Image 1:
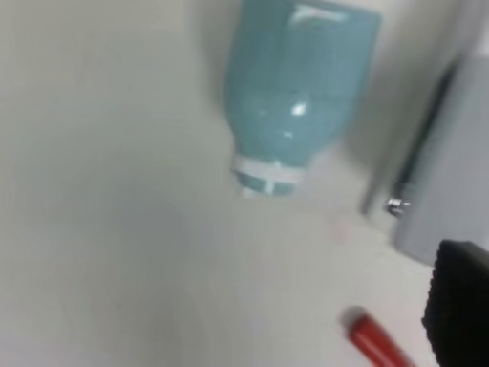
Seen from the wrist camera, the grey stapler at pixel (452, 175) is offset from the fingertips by 104 mm to the right.
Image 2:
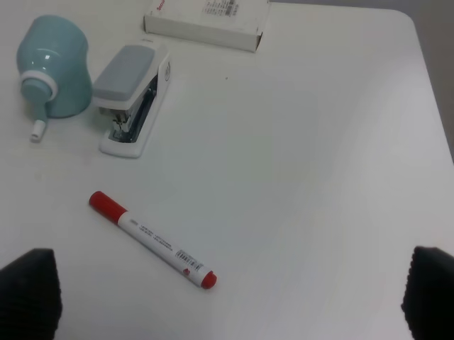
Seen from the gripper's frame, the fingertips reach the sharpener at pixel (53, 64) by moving 164 mm to the left, 5 mm up and 342 mm forward.
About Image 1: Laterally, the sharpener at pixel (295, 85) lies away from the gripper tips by 43 mm to the right.
